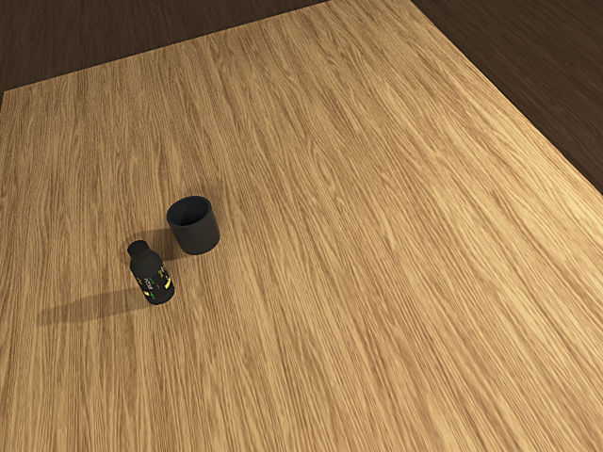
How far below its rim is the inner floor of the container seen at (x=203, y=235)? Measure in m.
0.060
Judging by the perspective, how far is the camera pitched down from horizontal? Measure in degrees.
44
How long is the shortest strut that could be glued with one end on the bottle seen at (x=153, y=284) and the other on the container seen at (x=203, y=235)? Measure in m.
0.059
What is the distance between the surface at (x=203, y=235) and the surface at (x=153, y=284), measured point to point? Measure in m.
0.117
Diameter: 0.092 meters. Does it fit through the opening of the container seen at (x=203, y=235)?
No.
